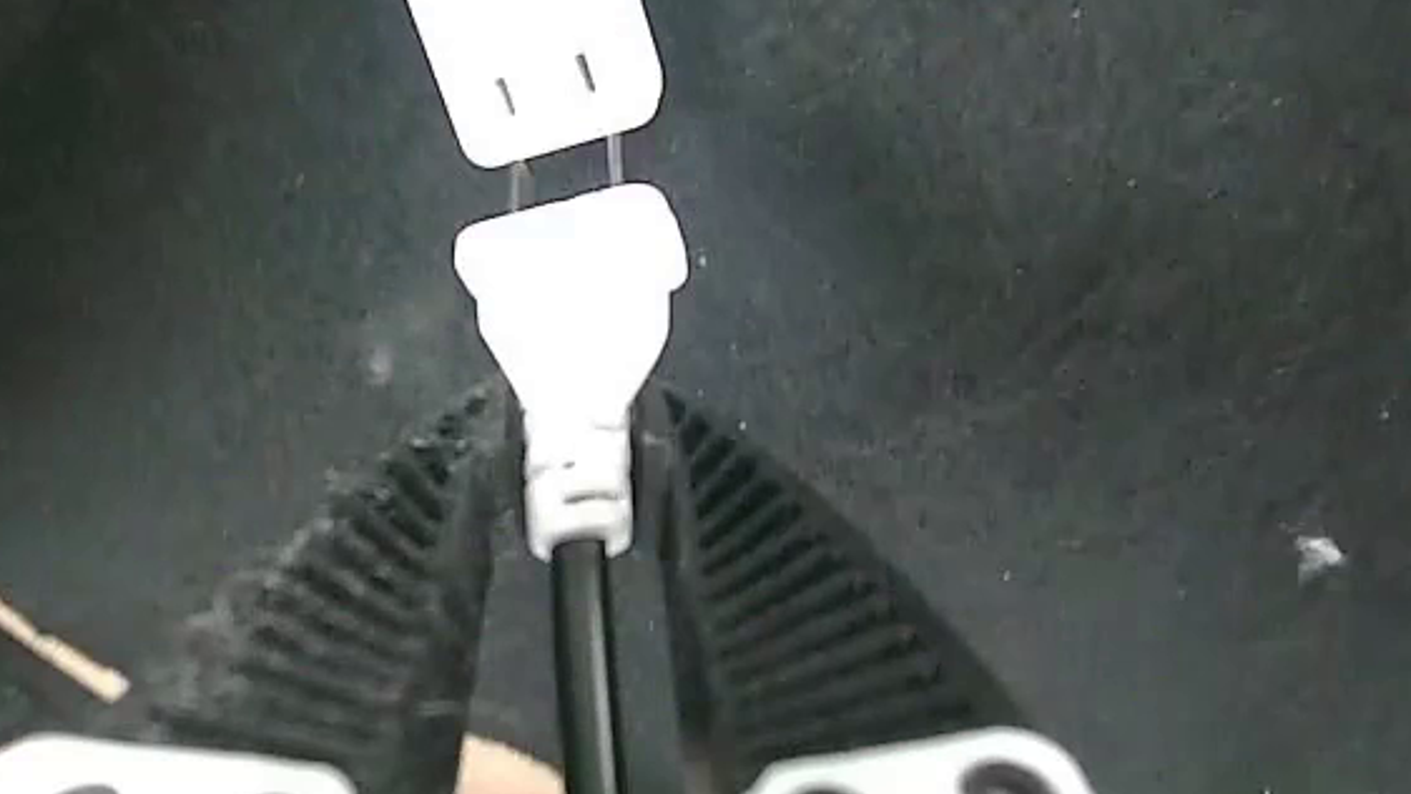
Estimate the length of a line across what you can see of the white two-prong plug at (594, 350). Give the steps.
Real size ≈ 3.2 cm
Endpoints: (555, 203), (629, 482)
Size in pixels = √((629 - 555)² + (482 - 203)²) = 289 px
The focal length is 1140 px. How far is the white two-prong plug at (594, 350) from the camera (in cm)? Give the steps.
Distance from the camera = focal length × real size / size in pixels = 1140 × 3.2 / 289 = 12.6 cm
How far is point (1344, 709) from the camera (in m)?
0.23
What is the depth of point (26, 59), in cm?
18.1
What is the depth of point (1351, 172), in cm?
18.0
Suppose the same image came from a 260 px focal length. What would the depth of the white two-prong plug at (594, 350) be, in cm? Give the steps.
Distance from the camera = focal length × real size / size in pixels = 260 × 3.2 / 289 = 2.9 cm
